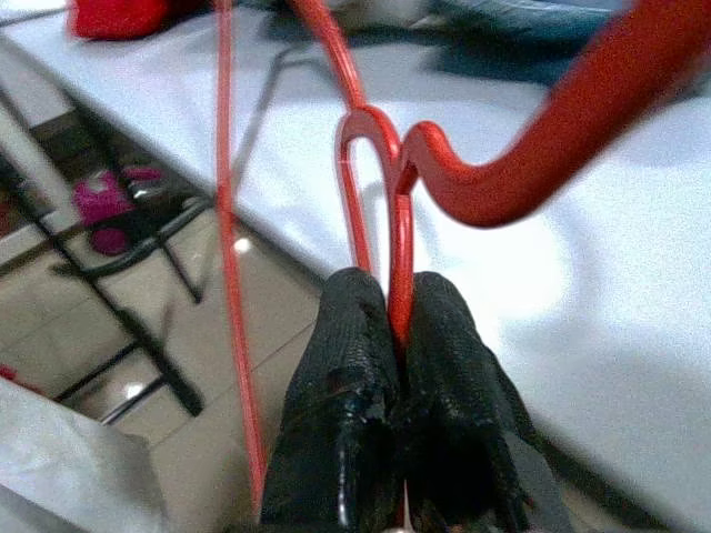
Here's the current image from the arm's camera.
I want to know how far the spot at pixel (384,342) is from the camera. Round it. Spell it out.
Answer:
Seven centimetres
Tell me the distance from the viewpoint to the spot at pixel (168,157). Round it. Spell it out.
Answer:
Twenty-one centimetres
The spot at pixel (397,330) is less than 4.1 centimetres from camera, true?
Answer:
No
What depth does the camera see the spot at pixel (193,103) at? Round it. Spell it out.
Answer:
Twenty-four centimetres
